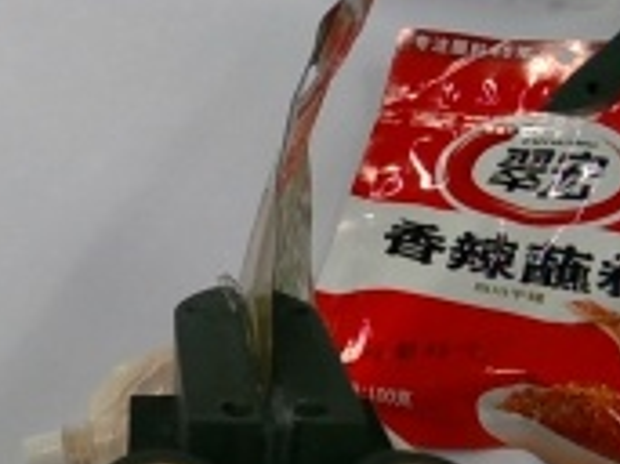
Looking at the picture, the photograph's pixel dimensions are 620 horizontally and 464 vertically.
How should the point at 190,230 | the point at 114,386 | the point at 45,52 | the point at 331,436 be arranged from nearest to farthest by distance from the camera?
1. the point at 331,436
2. the point at 114,386
3. the point at 190,230
4. the point at 45,52

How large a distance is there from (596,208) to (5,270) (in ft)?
0.864

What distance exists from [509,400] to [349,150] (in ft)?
0.519

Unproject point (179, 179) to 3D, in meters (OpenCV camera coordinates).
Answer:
(-0.066, -0.026, 0.393)

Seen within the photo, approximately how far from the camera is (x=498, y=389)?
289 mm

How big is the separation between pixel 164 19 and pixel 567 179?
24.8 cm

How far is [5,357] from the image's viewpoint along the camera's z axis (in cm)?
32.7

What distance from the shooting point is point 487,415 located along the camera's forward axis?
29.2 cm

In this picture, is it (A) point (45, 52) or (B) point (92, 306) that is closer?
(B) point (92, 306)

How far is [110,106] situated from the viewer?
0.430 m

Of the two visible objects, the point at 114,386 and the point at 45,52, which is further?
the point at 45,52

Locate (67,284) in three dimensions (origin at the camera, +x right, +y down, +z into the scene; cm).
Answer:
(-11.2, 2.4, 35.2)

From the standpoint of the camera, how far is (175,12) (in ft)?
1.585

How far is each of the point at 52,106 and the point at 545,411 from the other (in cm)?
29.9

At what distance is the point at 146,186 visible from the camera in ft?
1.279

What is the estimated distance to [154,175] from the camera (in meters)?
0.395

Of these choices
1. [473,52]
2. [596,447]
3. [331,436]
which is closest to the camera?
[331,436]

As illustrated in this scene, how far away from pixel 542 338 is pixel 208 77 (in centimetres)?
23.2

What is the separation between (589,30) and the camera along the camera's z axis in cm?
45.1

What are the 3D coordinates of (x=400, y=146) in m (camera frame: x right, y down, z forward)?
(0.041, -0.040, 0.396)

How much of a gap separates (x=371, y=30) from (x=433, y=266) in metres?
0.173

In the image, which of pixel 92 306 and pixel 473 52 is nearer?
pixel 92 306

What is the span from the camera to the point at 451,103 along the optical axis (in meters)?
0.406
